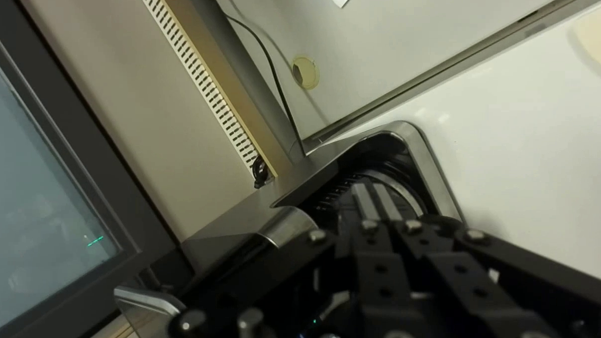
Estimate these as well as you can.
Tell me the distance from the viewpoint to the carafe at (397, 184). Report lengths in mm. Use a full sentence.
From the lens, the carafe at (397, 184) is about 435mm away.

Camera-to-spot at pixel (446, 332) range (mm)? Use a full sentence.
The spot at pixel (446, 332) is at a depth of 84mm.

Which has more distance from the camera: the spot at pixel (5, 47) or the spot at pixel (272, 120)? Use a full sentence.
For the spot at pixel (272, 120) versus the spot at pixel (5, 47), the deeper object is the spot at pixel (272, 120).

Which of the spot at pixel (269, 144) or the spot at pixel (326, 151) is the shorter distance from the camera? Use a full sentence.
Between the spot at pixel (269, 144) and the spot at pixel (326, 151), the one that comes first in depth is the spot at pixel (326, 151).

How far does the camera sit from the spot at pixel (150, 299) (mm)? Use a full sentence.
By my estimate, the spot at pixel (150, 299) is 282mm from the camera.

Compute the norm of the vector from the spot at pixel (5, 47) to the carafe at (397, 184). Report lengths in mm. Use a full sentence.
The straight-line distance between the spot at pixel (5, 47) and the carafe at (397, 184) is 606mm.

is the camera less than 1900mm away from the spot at pixel (251, 76)
Yep.

How far is the spot at pixel (446, 332) to the spot at pixel (269, 144) (mm)? Use a full sentence.
The distance of the spot at pixel (446, 332) from the spot at pixel (269, 144) is about 652mm.

